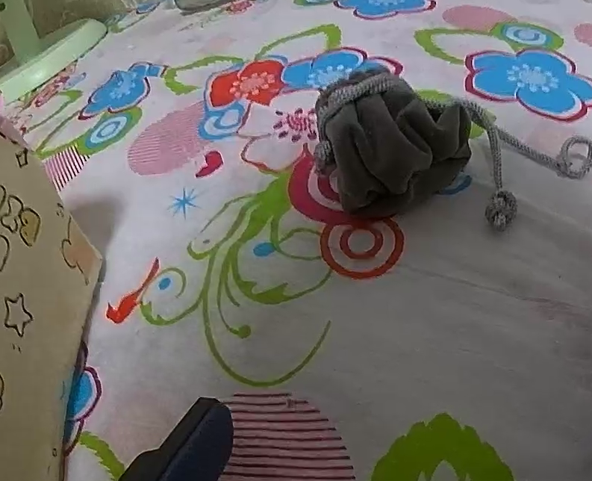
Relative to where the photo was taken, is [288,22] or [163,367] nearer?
[163,367]

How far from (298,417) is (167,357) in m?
0.053

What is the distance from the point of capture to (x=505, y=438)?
0.104 m

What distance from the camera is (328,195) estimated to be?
186 mm

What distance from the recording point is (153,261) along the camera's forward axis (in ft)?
0.608

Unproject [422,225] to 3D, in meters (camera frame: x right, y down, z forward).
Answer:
(0.046, -0.005, 0.163)

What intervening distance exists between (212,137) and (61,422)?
0.516 ft

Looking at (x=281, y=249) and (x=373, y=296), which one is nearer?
(x=373, y=296)

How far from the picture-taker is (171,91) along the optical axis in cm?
29.7

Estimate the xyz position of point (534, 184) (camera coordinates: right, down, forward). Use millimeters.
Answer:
(93, -23, 163)

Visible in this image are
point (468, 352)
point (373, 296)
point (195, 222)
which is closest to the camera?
point (468, 352)

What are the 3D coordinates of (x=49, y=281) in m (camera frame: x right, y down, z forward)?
(-0.091, 0.013, 0.149)

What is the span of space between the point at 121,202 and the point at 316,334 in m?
0.133

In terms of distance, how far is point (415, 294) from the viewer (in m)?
0.143

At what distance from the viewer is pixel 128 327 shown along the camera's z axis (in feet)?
0.542

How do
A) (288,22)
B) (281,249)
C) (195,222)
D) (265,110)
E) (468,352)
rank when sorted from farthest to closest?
1. (288,22)
2. (265,110)
3. (195,222)
4. (281,249)
5. (468,352)

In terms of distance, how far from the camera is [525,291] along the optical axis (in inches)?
5.26

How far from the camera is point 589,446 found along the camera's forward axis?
9.5 centimetres

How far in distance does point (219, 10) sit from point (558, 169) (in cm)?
37.1

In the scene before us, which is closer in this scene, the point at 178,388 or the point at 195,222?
the point at 178,388

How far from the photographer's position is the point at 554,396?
10.8 centimetres

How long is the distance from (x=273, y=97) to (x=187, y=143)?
2.16 inches

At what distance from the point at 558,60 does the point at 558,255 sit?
0.533 ft
